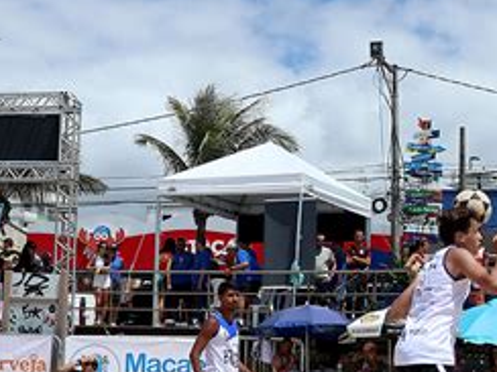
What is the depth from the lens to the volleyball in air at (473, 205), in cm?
593.4
